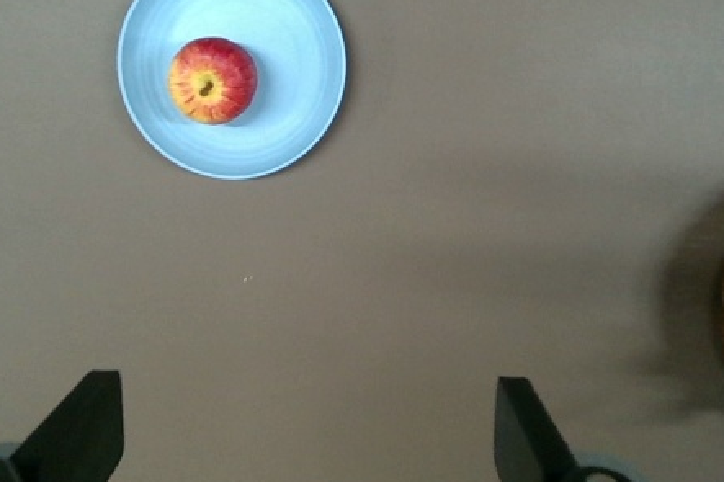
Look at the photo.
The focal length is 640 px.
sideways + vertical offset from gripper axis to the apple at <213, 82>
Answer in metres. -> 0.099 left, 0.105 up
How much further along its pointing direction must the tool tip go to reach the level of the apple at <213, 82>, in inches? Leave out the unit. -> 13.8
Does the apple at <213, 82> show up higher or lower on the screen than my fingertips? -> higher
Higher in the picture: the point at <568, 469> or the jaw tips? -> the jaw tips
